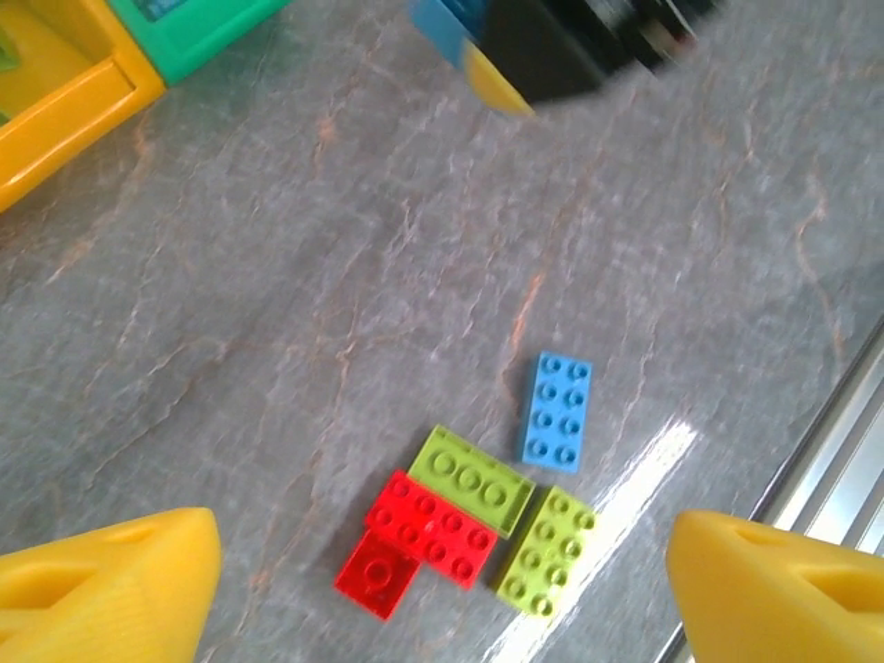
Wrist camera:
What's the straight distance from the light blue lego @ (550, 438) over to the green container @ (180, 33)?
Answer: 311 mm.
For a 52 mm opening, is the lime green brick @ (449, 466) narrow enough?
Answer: Yes.
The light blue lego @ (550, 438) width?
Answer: 34 mm.
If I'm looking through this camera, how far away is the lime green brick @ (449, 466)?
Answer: 298 mm.
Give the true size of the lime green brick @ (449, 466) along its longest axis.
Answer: 64 mm.
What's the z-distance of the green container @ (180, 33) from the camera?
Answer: 309 mm.
